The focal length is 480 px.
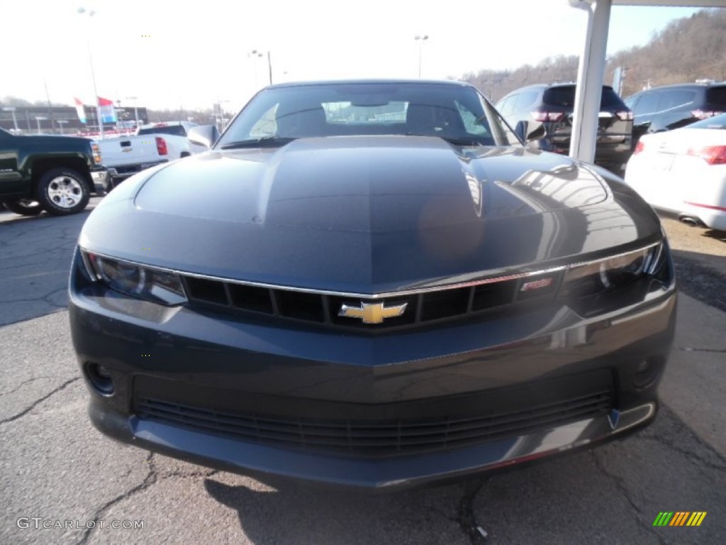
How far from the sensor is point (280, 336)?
1.25 meters

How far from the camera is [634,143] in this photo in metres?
8.17

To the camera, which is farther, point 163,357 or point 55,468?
point 55,468

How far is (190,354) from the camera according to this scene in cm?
129

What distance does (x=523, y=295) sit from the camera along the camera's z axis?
4.35ft

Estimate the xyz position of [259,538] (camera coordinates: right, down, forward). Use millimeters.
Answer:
(-326, 833, 1492)

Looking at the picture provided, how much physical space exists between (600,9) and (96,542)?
6.84 metres

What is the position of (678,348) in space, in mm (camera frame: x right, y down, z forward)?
(1755, 424, 2648)

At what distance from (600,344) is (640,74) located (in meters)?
58.3

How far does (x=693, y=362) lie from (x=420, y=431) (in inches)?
78.4

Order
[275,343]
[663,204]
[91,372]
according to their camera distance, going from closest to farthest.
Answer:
1. [275,343]
2. [91,372]
3. [663,204]

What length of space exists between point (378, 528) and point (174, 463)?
0.83 m

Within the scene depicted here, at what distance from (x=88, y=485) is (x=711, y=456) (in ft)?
7.61

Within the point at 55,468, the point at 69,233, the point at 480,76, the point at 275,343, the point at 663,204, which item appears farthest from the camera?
the point at 480,76

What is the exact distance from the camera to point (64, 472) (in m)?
1.78

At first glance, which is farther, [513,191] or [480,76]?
[480,76]

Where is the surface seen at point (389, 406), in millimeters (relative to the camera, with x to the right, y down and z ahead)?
(69, 349, 1236)

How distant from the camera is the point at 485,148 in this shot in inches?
89.4

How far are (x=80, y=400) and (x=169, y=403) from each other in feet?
3.88

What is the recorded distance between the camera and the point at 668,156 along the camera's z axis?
4.56 m

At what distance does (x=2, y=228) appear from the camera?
7.03 metres

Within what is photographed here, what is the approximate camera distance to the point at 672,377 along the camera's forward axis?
2373mm

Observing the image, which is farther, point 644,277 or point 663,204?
point 663,204
